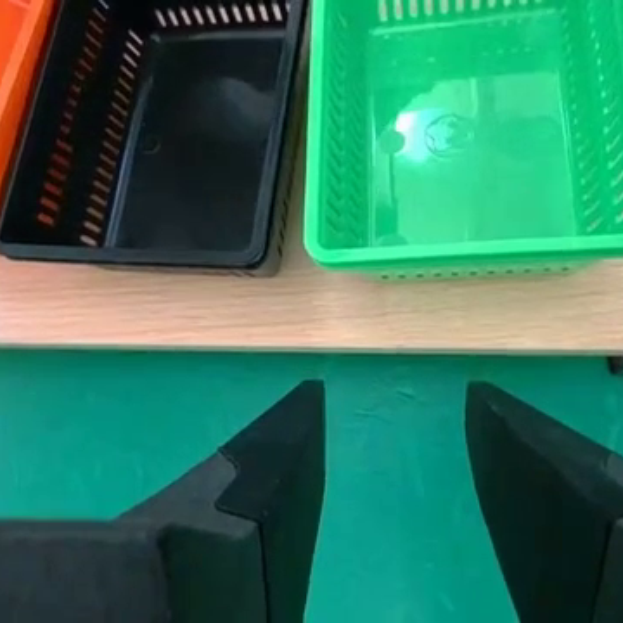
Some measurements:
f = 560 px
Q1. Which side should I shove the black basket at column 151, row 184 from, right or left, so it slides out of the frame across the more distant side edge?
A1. left

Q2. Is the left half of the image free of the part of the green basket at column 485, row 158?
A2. yes

